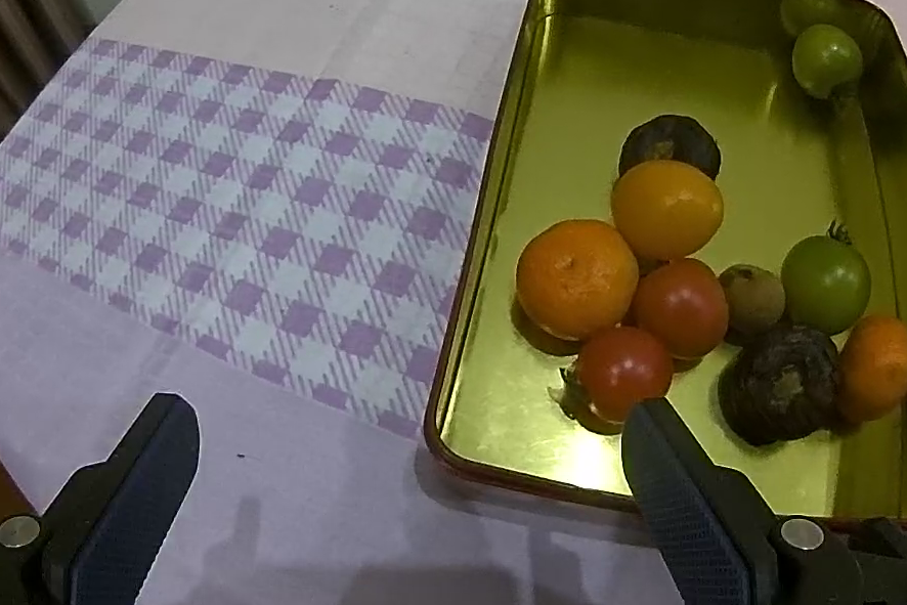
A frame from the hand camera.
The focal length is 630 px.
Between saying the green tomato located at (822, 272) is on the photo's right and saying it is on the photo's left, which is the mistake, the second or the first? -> the second
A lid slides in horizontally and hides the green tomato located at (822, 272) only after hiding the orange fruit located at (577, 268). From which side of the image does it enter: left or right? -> left
